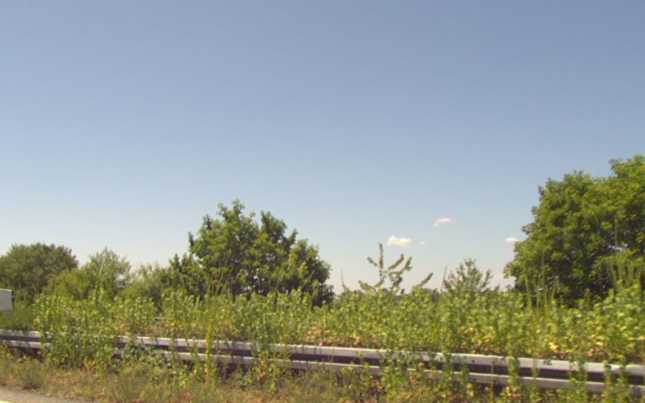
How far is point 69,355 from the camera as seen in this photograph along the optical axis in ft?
37.6

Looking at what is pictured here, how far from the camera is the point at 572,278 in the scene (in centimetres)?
3073

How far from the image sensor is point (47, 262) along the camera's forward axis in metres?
55.6

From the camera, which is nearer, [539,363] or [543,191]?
[539,363]

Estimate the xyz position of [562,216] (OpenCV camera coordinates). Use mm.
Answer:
(9846, 676, 31123)

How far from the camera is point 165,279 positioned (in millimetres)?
46378

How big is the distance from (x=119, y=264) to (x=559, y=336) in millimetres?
47098

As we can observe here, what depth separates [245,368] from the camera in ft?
31.4

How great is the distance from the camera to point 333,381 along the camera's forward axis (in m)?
8.28

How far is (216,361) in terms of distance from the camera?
9.65 metres

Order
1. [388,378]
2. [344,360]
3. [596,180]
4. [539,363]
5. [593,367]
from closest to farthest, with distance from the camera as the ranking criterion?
1. [593,367]
2. [539,363]
3. [388,378]
4. [344,360]
5. [596,180]

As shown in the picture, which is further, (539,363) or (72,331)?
(72,331)

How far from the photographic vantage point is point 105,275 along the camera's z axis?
49390 millimetres

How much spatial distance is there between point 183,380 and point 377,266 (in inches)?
1095

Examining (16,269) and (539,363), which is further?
(16,269)

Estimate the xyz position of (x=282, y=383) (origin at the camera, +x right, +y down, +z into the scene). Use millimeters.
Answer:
(-545, 2347, 9348)

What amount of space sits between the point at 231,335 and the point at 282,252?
115 feet

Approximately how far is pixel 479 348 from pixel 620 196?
24449 mm

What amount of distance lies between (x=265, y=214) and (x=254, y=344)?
36342 mm

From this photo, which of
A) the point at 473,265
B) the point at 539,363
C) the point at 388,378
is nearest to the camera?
the point at 539,363

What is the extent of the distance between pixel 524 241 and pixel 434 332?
26.2m

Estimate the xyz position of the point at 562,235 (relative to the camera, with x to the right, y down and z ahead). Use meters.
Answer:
(9.99, 1.46, 31.35)

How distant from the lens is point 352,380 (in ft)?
30.3
